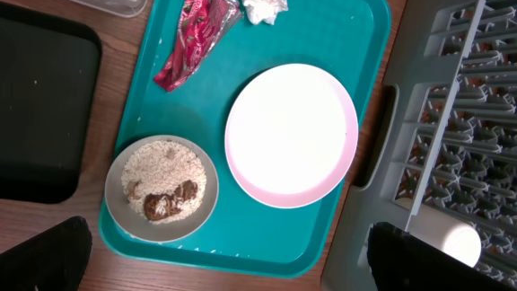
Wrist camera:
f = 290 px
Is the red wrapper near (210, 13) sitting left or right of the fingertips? Left
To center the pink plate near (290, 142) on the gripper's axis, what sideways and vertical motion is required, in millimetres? Right: 79 millimetres, down: 114 millimetres
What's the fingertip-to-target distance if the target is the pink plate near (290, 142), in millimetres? 306 millimetres
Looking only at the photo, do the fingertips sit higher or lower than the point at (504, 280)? Higher
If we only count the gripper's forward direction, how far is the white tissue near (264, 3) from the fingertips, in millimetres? 298 millimetres
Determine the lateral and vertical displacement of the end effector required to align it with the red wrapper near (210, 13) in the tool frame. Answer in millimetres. Left: 23 millimetres, up: 45 millimetres
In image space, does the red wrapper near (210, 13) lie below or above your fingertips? Above
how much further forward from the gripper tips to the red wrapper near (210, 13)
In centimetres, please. 28.2 centimetres
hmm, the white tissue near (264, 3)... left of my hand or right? Right
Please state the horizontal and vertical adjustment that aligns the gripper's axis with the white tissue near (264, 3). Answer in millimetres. Right: 39 millimetres, up: 56 millimetres
